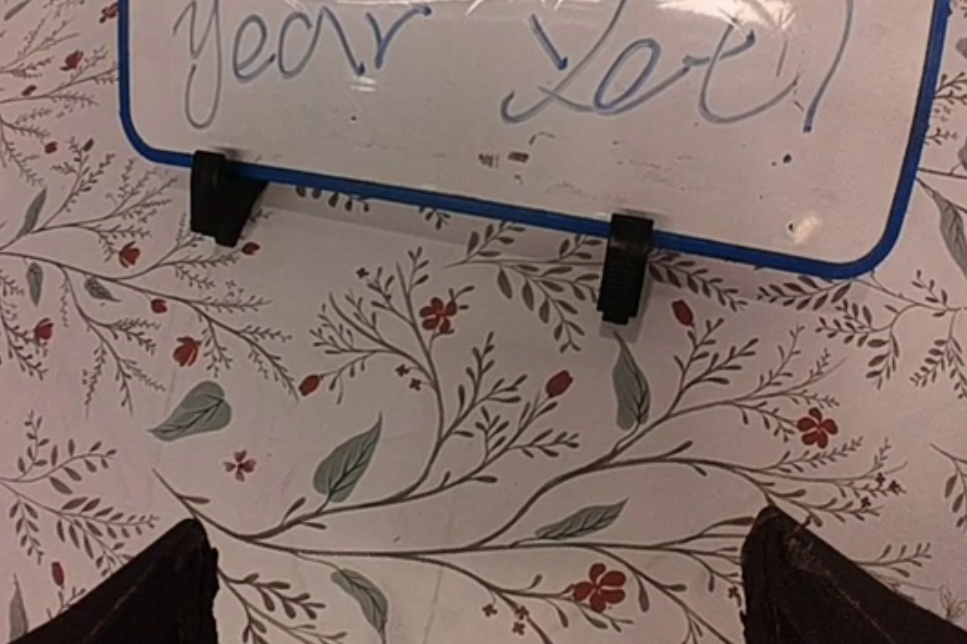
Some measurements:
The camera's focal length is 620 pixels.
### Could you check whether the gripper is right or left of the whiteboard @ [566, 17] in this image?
left

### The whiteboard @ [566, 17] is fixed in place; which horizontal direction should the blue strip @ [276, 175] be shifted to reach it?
right

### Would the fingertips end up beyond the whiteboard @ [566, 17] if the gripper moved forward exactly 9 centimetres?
no

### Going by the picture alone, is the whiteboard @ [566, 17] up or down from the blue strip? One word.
up

